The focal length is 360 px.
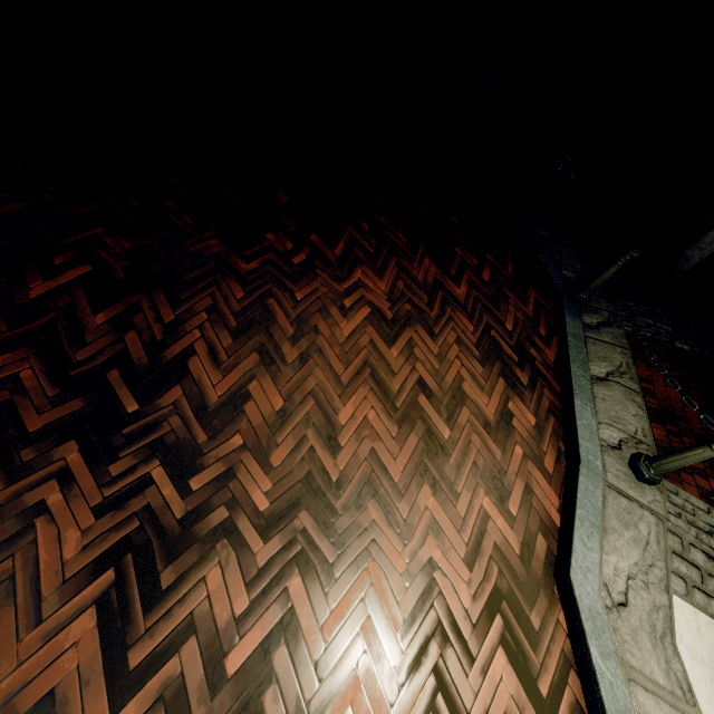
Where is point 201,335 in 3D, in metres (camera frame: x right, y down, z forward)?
(-1.30, -0.18, 2.99)

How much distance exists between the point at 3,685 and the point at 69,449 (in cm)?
114

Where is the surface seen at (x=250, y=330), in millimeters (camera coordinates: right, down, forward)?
(-943, -232, 3160)

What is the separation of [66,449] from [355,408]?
200 cm

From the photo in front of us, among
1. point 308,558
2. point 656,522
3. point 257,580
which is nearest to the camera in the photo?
point 257,580

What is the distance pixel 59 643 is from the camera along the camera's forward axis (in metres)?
1.81

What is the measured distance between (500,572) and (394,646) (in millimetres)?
967

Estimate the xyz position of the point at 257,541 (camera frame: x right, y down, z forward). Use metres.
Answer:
(-0.65, 1.19, 2.31)

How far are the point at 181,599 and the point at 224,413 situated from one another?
1.17 m

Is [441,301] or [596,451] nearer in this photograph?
[596,451]

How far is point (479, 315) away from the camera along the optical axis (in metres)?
4.22

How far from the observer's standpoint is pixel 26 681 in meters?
1.72

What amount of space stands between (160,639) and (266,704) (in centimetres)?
67

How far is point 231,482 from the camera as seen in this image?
2.46 m

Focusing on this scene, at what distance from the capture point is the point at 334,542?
8.02ft

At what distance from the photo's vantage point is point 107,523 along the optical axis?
2133 mm

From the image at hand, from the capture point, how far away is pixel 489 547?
108 inches

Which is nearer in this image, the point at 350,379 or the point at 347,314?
the point at 350,379

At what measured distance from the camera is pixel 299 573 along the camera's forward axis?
2285 mm

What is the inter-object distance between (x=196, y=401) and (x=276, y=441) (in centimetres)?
67

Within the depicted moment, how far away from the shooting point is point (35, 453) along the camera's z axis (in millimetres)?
2213

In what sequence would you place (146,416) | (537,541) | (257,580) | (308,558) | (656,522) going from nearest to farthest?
(257,580)
(308,558)
(146,416)
(537,541)
(656,522)

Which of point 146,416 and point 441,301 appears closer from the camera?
point 146,416
